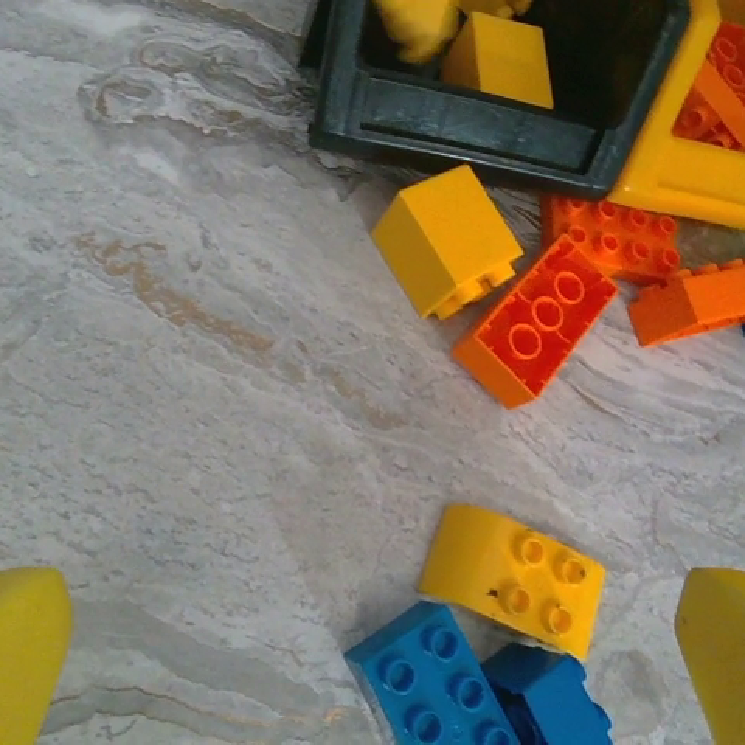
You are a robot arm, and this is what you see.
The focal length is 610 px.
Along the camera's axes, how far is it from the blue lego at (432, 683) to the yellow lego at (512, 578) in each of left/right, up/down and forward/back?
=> right 2.8 cm, up 2.5 cm and forward 1.7 cm
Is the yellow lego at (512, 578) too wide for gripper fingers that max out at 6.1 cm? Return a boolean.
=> false
